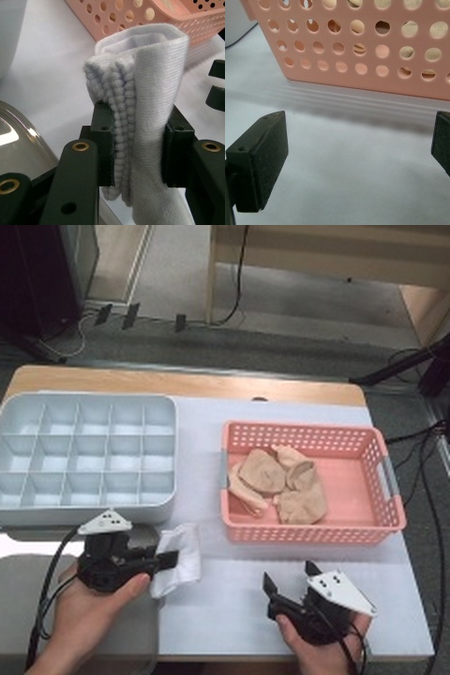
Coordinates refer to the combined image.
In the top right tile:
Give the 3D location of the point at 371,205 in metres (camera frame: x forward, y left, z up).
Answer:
(0.105, -0.018, -0.049)

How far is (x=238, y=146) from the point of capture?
65 mm

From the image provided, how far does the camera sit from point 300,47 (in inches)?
6.00

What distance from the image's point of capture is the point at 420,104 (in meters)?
0.145

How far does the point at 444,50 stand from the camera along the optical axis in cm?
11.4

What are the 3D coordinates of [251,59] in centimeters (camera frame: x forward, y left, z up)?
(22.0, 9.2, 5.7)

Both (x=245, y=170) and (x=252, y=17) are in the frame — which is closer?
(x=245, y=170)

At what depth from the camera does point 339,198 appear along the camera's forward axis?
11.0 cm

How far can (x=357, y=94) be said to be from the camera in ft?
0.529

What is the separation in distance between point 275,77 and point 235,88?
3.7 centimetres

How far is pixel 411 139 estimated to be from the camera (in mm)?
128

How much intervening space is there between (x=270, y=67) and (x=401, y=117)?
137 mm

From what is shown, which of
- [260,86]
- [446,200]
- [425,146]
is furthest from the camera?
[260,86]

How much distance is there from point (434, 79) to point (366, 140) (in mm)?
60

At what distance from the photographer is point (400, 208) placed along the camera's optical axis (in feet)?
0.335

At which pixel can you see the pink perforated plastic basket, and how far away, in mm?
(407,56), 128 mm

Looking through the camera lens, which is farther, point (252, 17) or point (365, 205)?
point (252, 17)
